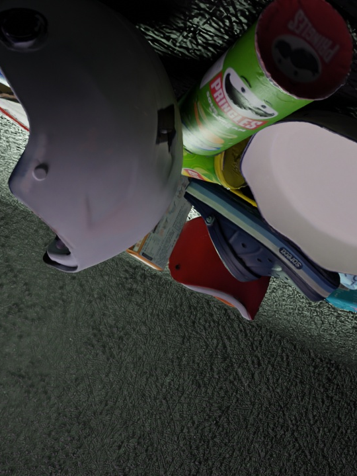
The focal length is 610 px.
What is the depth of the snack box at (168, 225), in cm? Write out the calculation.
Edges: (187, 178), (129, 254)
Actual span parallel to the image plane ≈ 14.6 cm
Span in pixels = √((187 - 129)² + (254 - 178)²) = 96 px
Depth = focal length · actual span / span in pixels = 610 · 14.6 / 96 = 92.8 cm
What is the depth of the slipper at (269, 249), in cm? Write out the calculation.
Edges: (185, 189), (325, 299)
Actual span parallel to the image plane ≈ 22.5 cm
Span in pixels = √((325 - 185)² + (299 - 189)²) = 178 px
Depth = focal length · actual span / span in pixels = 610 · 22.5 / 178 = 77.1 cm
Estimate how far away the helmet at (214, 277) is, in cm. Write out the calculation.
Edges: (176, 242), (266, 290)
Actual span parallel to the image plane ≈ 18.8 cm
Span in pixels = √((266 - 176)² + (290 - 242)²) = 102 px
Depth = focal length · actual span / span in pixels = 610 · 18.8 / 102 = 112.4 cm
